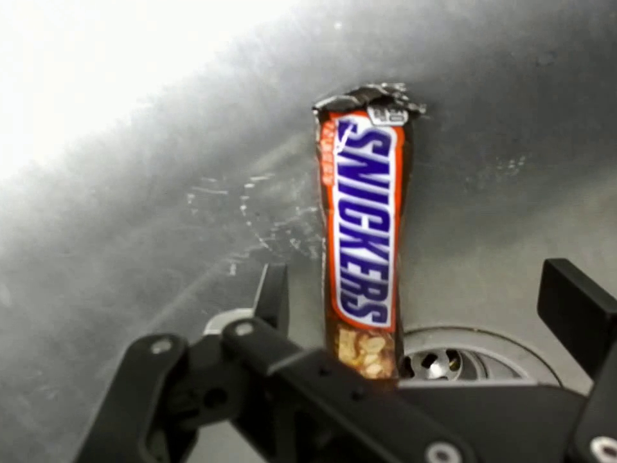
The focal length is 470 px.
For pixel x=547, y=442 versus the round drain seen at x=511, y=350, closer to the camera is pixel x=547, y=442.
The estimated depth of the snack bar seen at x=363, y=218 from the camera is 15.8 cm.
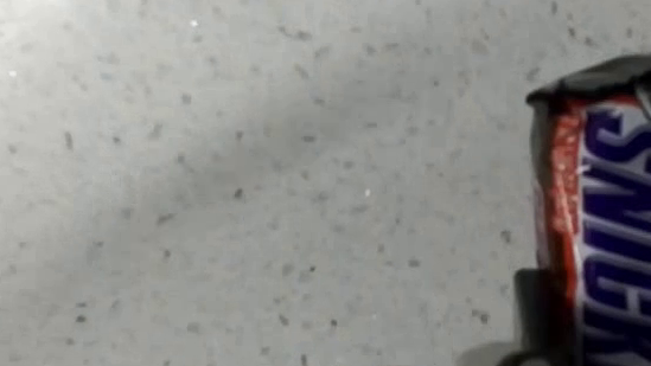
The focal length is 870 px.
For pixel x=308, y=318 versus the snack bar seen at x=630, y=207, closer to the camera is the snack bar seen at x=630, y=207.
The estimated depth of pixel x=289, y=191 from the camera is 19.9 cm.
